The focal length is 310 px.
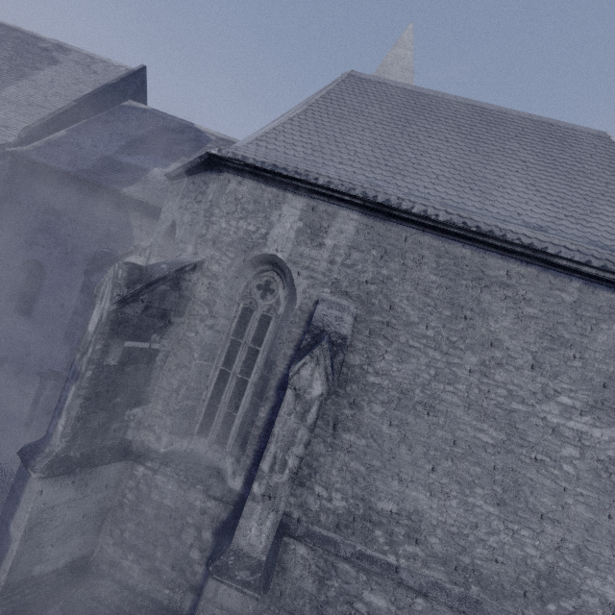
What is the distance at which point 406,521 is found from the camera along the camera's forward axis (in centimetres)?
476

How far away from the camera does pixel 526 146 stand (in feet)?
22.5

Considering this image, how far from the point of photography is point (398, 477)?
15.8 ft

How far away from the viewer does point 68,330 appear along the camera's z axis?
7008 mm

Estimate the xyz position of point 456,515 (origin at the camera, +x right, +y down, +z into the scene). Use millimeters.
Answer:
(2268, 3158, 4668)

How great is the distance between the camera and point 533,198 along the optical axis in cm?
561

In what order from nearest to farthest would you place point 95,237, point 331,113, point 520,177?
point 520,177 < point 331,113 < point 95,237

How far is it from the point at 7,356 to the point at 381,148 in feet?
42.7

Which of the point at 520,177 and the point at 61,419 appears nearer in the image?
the point at 61,419

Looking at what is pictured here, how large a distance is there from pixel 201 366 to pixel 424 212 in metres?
4.53

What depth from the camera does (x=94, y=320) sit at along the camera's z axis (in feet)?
15.0

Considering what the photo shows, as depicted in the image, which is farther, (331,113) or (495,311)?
(331,113)

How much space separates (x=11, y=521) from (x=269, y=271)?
5.26 m

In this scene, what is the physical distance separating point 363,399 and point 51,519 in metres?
4.96

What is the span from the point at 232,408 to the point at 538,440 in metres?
4.88

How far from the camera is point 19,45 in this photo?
13.1 metres

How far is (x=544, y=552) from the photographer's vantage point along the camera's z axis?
14.7 ft

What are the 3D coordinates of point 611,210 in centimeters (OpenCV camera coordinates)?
(553, -176, 559)

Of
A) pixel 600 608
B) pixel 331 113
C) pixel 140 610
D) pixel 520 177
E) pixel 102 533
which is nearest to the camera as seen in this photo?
pixel 600 608

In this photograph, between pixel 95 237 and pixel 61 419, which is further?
pixel 95 237

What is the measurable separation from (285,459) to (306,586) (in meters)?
2.55

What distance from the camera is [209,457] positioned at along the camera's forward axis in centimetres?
538

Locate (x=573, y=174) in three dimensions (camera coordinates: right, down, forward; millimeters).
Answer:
(5461, -2736, 6320)
